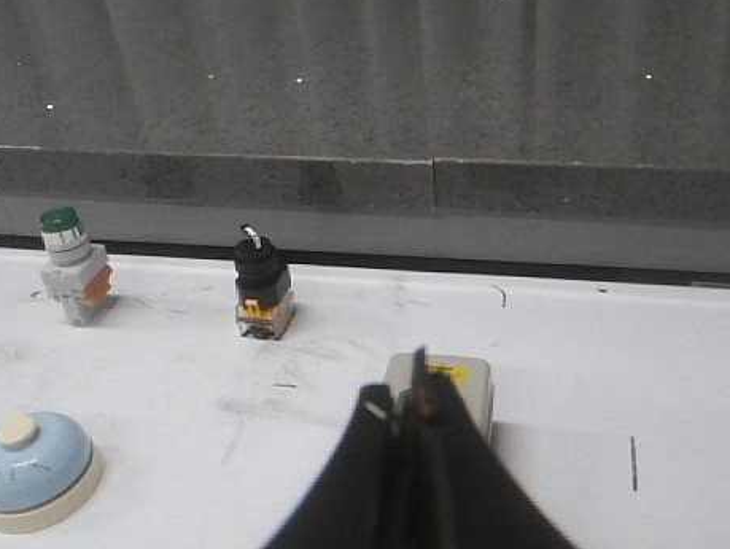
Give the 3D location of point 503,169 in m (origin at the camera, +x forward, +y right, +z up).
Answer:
(0.511, 0.091, 0.069)

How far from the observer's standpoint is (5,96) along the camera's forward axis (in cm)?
70.0

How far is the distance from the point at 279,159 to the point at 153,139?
10.9 cm

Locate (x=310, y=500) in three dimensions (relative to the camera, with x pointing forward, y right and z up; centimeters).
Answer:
(8.1, -0.5, -2.3)

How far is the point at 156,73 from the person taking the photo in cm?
71.8

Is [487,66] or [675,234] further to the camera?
[487,66]

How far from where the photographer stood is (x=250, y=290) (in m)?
0.508

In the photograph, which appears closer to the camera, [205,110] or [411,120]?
[411,120]

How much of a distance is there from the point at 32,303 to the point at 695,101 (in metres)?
0.511

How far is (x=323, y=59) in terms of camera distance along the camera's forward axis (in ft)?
2.345

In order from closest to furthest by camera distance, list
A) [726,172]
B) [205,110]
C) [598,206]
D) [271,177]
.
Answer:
[726,172] → [598,206] → [271,177] → [205,110]

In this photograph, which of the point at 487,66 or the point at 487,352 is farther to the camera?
the point at 487,66

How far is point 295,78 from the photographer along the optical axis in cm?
68.0

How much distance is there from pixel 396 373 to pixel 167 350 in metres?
0.186

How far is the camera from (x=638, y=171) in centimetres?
48.8

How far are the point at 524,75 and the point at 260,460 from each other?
0.385 m

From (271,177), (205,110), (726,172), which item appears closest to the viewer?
(726,172)

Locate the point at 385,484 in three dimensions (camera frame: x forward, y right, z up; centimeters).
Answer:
(8.5, 0.2, -2.2)

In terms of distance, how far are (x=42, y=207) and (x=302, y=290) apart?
231 mm

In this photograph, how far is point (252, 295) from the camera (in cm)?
51.0

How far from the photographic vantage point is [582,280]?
21.95 inches

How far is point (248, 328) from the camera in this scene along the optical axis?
0.530 meters

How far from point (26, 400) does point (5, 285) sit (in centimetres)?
14.7
